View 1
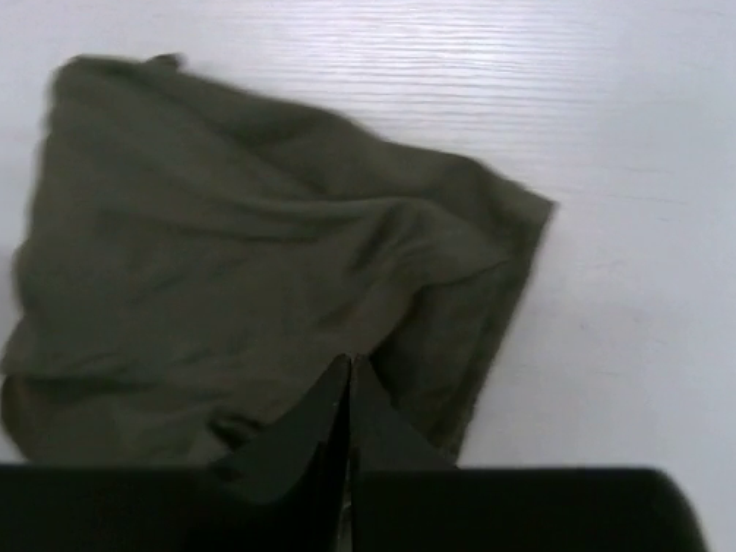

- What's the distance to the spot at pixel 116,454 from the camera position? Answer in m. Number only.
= 0.305
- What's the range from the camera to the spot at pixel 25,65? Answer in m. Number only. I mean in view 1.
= 0.316
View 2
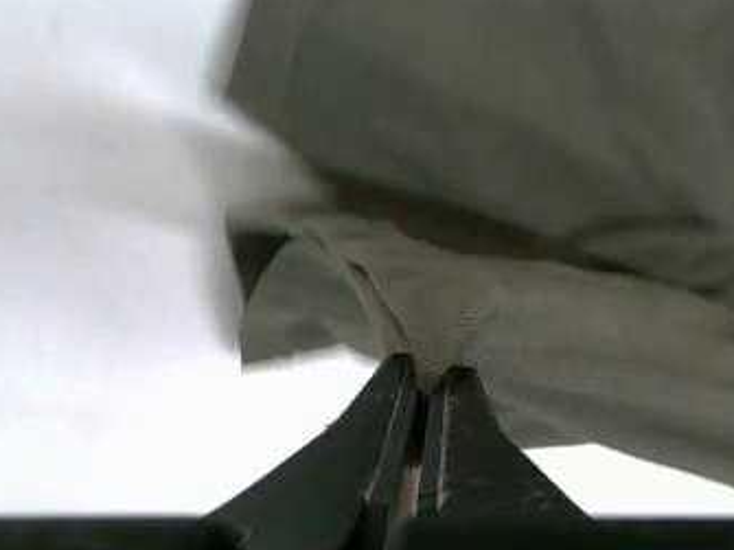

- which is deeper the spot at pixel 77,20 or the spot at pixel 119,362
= spot at pixel 119,362
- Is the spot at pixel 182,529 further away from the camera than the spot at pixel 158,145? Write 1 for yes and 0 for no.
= 0
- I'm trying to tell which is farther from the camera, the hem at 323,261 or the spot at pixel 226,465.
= spot at pixel 226,465
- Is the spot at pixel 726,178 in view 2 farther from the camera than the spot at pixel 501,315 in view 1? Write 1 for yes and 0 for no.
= 1
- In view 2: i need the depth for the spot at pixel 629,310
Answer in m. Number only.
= 0.321
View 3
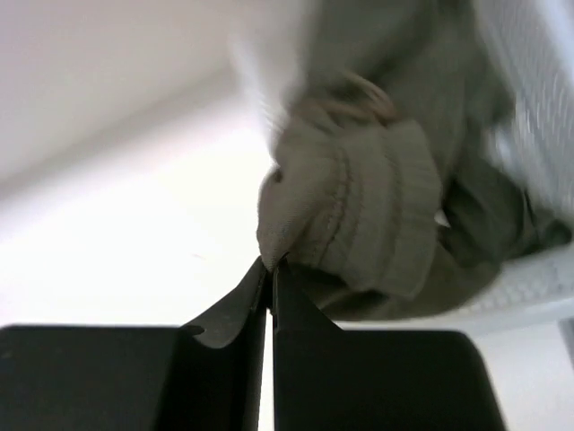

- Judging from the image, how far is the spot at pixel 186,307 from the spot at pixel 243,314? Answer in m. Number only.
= 0.462
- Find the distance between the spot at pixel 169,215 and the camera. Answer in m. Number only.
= 0.529
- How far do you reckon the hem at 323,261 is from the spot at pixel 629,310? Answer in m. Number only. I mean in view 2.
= 0.118
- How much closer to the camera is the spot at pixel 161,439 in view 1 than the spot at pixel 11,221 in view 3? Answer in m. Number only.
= 0.348
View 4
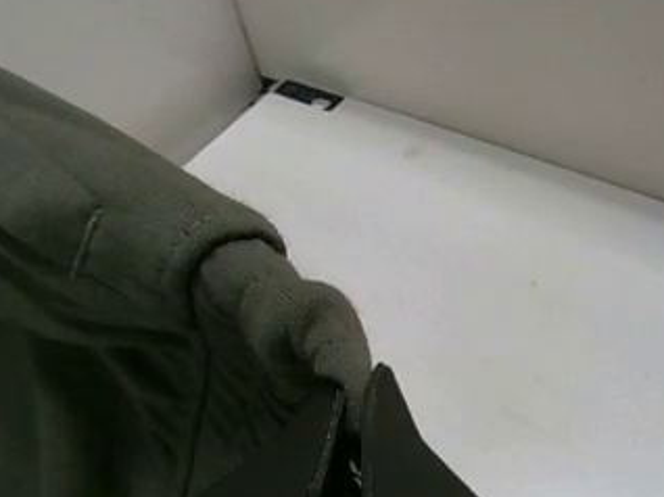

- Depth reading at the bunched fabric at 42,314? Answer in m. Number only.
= 0.185
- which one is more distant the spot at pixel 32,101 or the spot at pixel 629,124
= spot at pixel 629,124
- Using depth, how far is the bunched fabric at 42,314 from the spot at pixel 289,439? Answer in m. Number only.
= 0.100
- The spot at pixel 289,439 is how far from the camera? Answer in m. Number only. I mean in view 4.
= 0.105
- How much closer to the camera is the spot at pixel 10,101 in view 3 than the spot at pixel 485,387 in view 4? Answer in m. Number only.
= 0.371
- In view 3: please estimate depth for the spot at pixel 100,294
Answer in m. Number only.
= 0.571
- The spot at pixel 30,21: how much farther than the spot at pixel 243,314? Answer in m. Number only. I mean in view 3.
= 0.236
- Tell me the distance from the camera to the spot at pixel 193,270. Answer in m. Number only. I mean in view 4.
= 0.153
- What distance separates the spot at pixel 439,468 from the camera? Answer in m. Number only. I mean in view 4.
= 0.093
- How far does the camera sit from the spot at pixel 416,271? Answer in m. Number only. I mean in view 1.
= 0.277
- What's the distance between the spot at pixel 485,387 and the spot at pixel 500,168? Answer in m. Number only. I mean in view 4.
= 0.303
